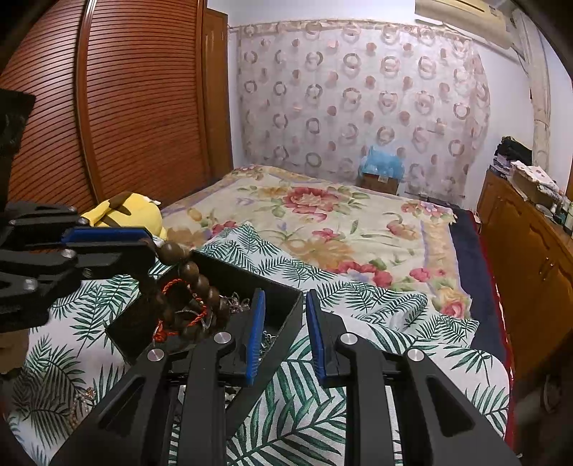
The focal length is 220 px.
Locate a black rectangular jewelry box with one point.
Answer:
[287,305]

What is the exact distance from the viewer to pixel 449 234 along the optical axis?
83.0 centimetres

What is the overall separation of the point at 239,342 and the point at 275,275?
1.854ft

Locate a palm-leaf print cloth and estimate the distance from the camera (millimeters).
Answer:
(358, 301), 538 millimeters

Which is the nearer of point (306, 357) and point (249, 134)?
point (306, 357)

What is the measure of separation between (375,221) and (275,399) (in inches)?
35.66

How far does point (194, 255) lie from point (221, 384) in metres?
0.173

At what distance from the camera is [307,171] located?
6.646 ft

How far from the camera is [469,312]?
478mm

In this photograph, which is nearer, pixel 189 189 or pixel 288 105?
pixel 189 189

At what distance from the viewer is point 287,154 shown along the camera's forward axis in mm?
2011

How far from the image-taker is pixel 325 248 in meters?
0.753

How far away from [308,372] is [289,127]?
6.728 ft

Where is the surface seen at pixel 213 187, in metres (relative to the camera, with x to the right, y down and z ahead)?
(-0.396, -0.301, 1.153)

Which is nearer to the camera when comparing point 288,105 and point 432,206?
point 432,206

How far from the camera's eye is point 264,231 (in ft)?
2.784

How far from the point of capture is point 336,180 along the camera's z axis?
1.955m

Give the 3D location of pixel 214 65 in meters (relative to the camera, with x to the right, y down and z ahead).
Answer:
(-0.634, -1.581, 1.428)

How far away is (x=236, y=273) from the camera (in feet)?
0.647
